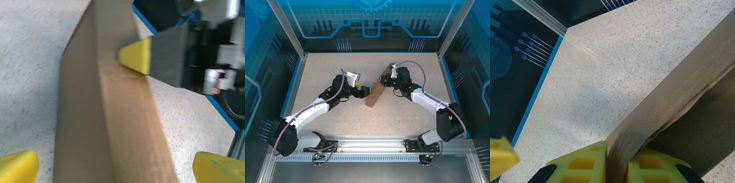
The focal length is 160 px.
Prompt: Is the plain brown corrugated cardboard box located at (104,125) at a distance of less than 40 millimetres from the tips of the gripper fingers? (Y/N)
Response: N

